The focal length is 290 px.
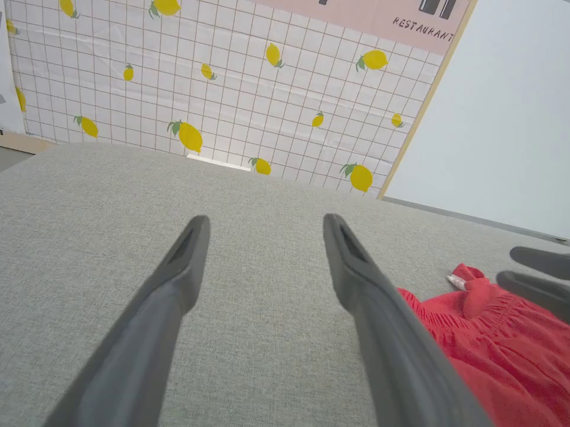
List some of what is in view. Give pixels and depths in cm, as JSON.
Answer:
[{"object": "garment", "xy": [499, 350], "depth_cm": 26.1}, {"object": "lemon-patterned wall panel", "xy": [231, 77], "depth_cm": 85.8}, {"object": "white board", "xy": [528, 107], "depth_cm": 106.9}]

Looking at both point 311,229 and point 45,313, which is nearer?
point 45,313

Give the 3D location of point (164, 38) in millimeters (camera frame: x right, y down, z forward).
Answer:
(-346, -506, 792)

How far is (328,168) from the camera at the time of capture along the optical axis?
1.026 meters

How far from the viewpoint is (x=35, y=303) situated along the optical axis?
19.6 centimetres

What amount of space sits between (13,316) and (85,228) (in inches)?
4.04

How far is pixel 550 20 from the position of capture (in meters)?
0.915

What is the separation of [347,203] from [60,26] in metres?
0.963

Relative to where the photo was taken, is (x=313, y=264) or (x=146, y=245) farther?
(x=313, y=264)

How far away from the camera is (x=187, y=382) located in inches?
7.37

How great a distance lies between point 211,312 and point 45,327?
0.116 metres

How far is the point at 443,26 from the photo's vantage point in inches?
31.95

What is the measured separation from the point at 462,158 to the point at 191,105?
3.326 feet

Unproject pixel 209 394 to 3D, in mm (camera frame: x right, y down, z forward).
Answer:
(-48, 116, 186)

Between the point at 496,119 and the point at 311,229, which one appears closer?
the point at 311,229

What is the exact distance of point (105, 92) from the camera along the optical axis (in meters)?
0.864

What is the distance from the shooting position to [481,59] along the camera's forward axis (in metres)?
0.977

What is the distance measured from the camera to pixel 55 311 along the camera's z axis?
0.196 m
